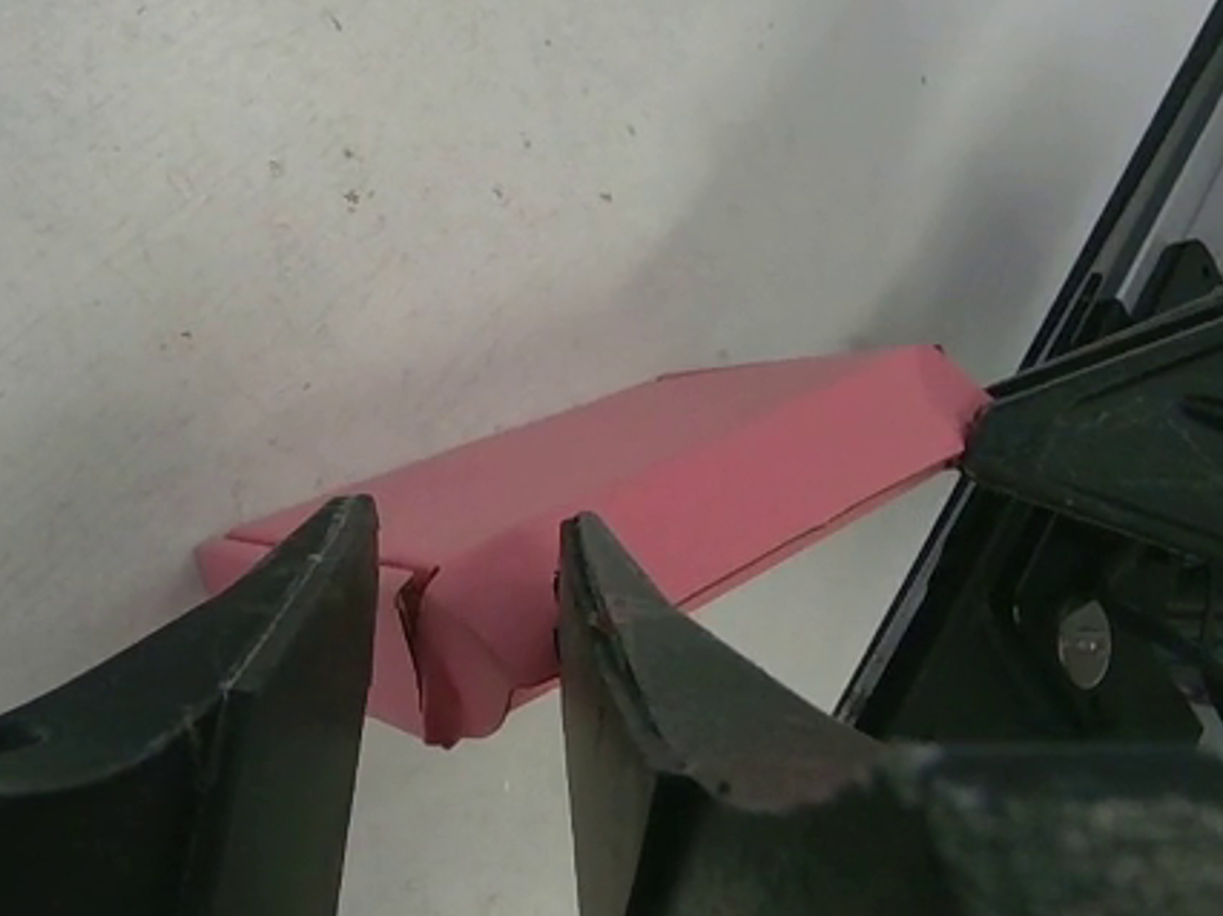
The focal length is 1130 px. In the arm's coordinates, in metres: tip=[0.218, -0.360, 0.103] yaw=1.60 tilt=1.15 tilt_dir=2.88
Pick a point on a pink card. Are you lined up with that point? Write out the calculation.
Pink card: at (724, 469)
Where the gripper would land if lowered straight down: (442, 535)
Offset right in the image ≈ 0.048 m
Offset up in the image ≈ 0.013 m
Image right, in the arm's axes = (cos(yaw), sin(yaw)) = (cos(1.60), sin(1.60)) = (-0.029, 1.000)
Image up, in the arm's axes = (-sin(yaw), cos(yaw)) = (-1.000, -0.029)
Move = offset right × image right + offset up × image up = 0.048 × (-0.029, 1.000) + 0.013 × (-1.000, -0.029) = (-0.014, 0.048) m
Goal = tip + move = (0.218, -0.360) + (-0.014, 0.048) = (0.204, -0.312) m
Length of the move = √((-0.014)² + 0.048²) = 0.050 m
Lined up (within 0.02 m)? 0.050 ≥ 0.02, so no
